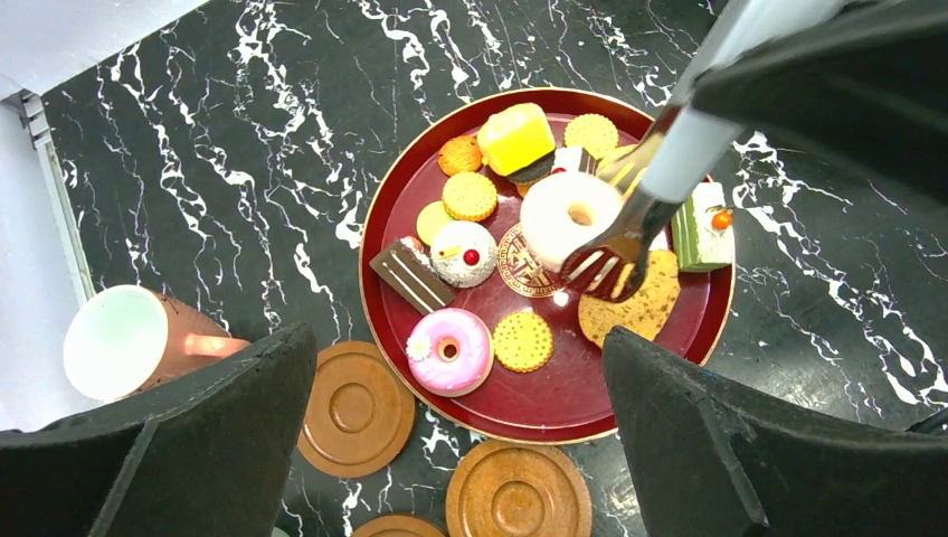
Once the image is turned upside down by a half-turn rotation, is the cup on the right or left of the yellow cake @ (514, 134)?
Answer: Right
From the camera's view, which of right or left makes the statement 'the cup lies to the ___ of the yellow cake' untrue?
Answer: Right
